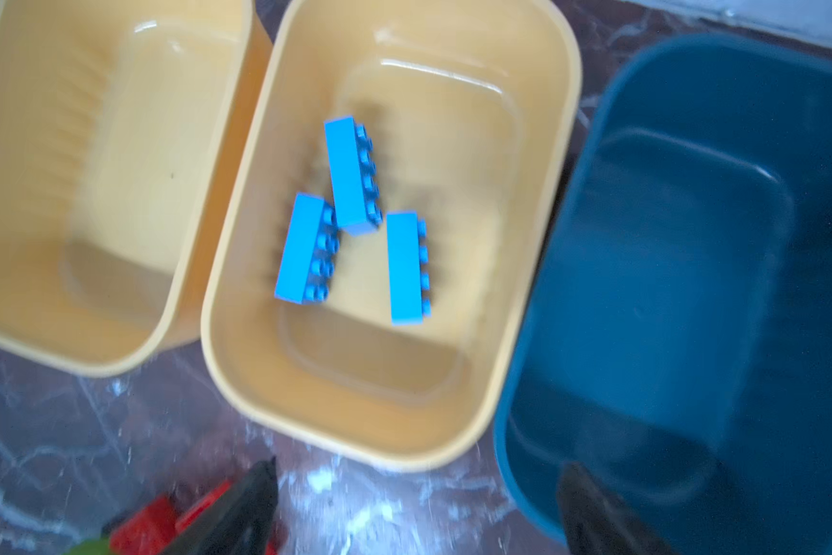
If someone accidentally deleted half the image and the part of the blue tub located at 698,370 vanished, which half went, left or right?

Right.

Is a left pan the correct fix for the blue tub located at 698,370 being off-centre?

No.

